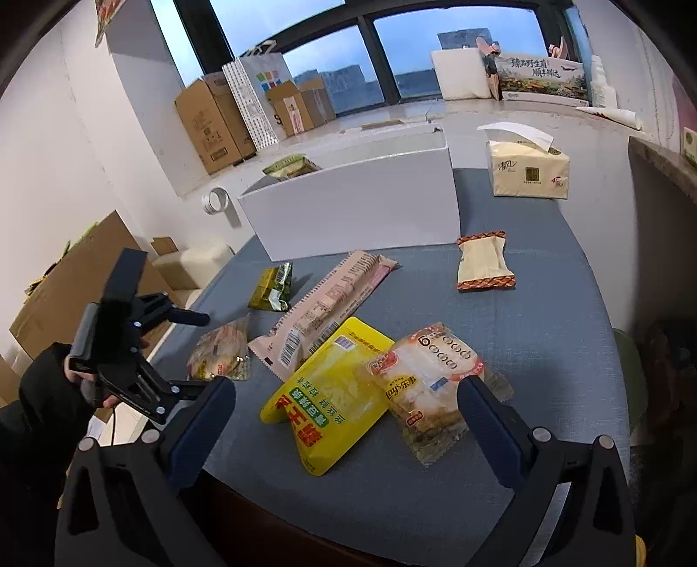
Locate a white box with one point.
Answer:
<357, 205>
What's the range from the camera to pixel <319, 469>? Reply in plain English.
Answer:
160 millimeters.
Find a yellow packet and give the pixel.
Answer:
<330, 392>
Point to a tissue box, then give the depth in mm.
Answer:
<527, 170>, 293 millimeters
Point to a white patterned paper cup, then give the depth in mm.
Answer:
I can't answer that: there isn't a white patterned paper cup in the photo.
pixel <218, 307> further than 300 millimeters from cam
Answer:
yes
